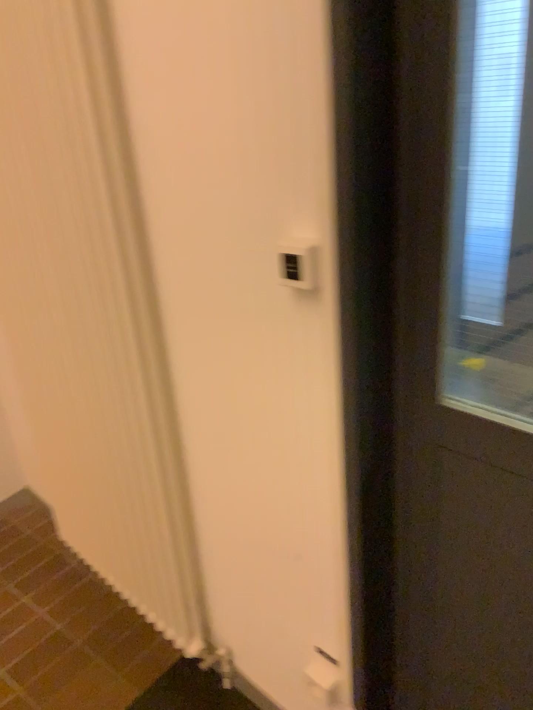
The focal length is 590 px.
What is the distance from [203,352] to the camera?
48.2 inches

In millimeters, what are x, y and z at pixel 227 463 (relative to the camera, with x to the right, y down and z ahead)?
(-84, 258, 1318)

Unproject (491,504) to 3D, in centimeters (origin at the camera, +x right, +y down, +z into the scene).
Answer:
(38, 26, 99)

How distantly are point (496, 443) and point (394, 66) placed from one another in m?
0.59

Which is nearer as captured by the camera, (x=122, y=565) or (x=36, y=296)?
(x=36, y=296)

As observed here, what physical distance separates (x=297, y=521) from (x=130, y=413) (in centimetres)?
49

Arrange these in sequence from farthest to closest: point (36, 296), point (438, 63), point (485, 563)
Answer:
point (36, 296) → point (485, 563) → point (438, 63)

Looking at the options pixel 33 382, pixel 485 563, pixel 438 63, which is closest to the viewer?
pixel 438 63

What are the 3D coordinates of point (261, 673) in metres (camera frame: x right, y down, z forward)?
(-0.01, 0.88, 1.60)

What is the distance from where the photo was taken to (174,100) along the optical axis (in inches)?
40.7

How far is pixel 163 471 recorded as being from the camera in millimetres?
1451

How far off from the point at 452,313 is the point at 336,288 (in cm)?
19

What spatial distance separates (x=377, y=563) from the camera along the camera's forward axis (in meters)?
1.21

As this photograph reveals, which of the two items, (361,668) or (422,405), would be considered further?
(361,668)

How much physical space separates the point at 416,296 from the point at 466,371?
0.15 meters

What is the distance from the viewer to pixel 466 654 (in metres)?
1.15

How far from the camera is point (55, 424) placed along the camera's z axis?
1.77 m

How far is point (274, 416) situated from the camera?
1140 mm

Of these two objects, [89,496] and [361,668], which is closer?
[361,668]

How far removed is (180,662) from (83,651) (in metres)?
0.32

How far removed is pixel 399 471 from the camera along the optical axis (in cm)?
101

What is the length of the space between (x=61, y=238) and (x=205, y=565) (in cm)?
91

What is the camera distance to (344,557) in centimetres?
116
